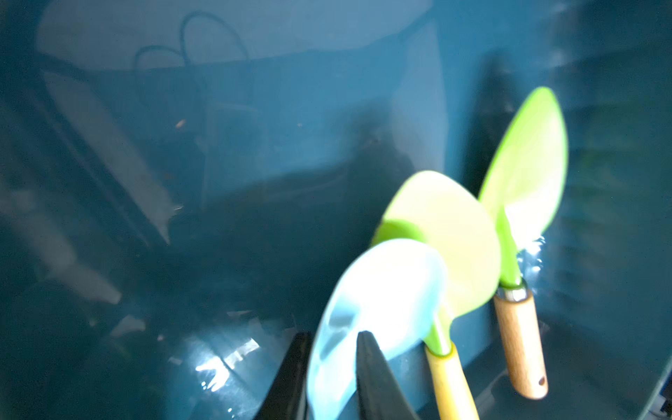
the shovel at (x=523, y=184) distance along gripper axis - 63 mm
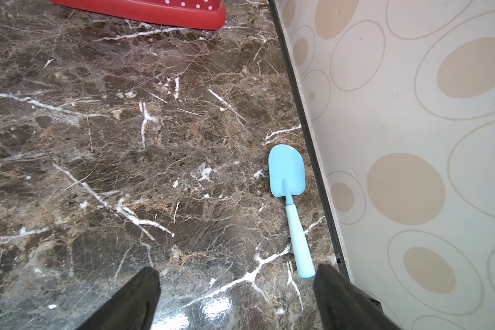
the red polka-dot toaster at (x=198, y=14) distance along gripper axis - 336 mm
